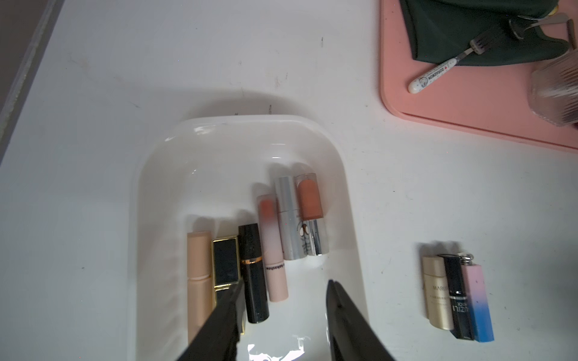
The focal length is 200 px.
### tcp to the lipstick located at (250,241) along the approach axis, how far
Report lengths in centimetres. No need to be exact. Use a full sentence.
Depth-wise, along the approach, the lipstick located at (250,241) lies in front of the fingers by 8 cm.

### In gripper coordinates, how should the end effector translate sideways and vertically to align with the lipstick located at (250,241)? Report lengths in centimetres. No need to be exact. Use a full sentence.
The sideways and vertical offset from the gripper's axis to the lipstick located at (250,241) is 3 cm to the left and 5 cm down.

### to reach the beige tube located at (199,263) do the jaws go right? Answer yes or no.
no

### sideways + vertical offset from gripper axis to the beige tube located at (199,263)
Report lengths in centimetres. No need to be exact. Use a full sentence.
In the end effector's frame, pointing the fingers straight at the beige tube located at (199,263) calls for a shift of 7 cm to the left and 5 cm down.

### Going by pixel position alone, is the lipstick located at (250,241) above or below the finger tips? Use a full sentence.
The lipstick located at (250,241) appears above the finger tips in the picture.

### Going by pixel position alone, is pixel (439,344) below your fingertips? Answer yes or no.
Yes.

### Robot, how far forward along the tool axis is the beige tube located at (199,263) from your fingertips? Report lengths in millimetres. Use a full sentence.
The gripper's remaining advance to be level with the beige tube located at (199,263) is 63 mm.

